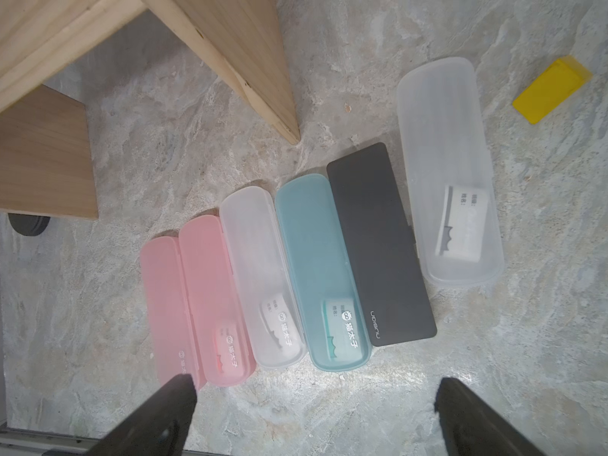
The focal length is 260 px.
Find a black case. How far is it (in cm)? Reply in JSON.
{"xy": [377, 231], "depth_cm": 27.7}
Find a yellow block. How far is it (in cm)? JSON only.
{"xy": [564, 76], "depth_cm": 22.3}
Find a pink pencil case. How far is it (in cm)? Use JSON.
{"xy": [225, 349], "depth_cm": 36.1}
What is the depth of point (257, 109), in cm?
24.8
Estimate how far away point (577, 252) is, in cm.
23.9
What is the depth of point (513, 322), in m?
0.255
